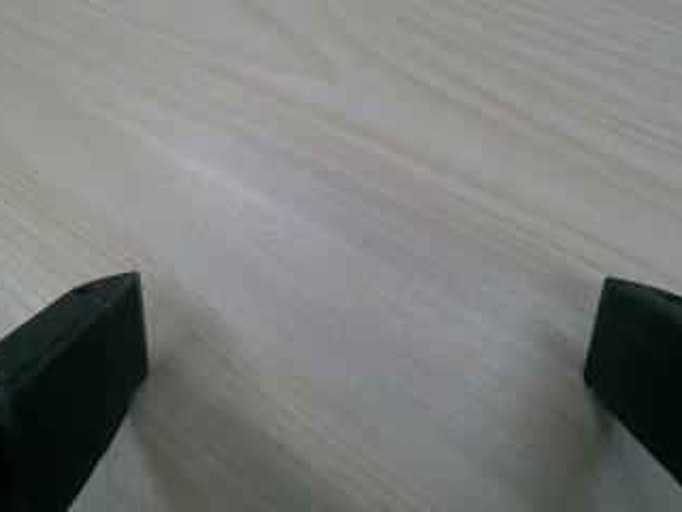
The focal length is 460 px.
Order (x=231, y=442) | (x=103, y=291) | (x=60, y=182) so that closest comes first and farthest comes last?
1. (x=103, y=291)
2. (x=231, y=442)
3. (x=60, y=182)

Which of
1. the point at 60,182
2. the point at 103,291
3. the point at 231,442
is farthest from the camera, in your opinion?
the point at 60,182

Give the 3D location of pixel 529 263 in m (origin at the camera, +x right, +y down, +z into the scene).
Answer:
(0.045, 0.002, 0.113)

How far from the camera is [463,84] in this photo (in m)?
0.14

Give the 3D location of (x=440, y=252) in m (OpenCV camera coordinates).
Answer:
(0.024, -0.001, 0.113)

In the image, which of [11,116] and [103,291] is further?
[11,116]

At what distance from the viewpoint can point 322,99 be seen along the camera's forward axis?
0.13 metres

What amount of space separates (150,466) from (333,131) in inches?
3.65

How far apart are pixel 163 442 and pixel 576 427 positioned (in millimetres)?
84

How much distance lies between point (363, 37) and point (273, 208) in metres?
0.07

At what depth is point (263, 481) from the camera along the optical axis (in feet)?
0.29

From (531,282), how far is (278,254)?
2.37 inches

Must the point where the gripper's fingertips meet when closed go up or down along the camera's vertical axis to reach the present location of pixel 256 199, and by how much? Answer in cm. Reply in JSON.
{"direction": "up", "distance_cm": 2.1}

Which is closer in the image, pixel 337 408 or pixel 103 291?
pixel 103 291

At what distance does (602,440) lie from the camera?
95 millimetres

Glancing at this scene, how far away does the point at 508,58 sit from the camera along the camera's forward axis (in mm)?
145

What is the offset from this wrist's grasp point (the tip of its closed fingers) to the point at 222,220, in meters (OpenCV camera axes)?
(-0.033, -0.015, 0.002)

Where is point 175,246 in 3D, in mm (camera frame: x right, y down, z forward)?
(-40, -2, 111)

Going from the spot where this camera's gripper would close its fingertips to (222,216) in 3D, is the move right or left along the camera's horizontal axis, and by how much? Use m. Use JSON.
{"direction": "left", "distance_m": 0.033}

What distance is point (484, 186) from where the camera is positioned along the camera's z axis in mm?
122

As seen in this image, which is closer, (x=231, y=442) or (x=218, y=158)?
(x=231, y=442)

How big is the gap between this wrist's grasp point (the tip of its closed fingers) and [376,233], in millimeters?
13

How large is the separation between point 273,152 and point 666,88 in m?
0.12

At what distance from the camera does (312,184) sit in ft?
0.40

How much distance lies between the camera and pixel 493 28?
0.495 ft

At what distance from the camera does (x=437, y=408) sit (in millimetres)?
96
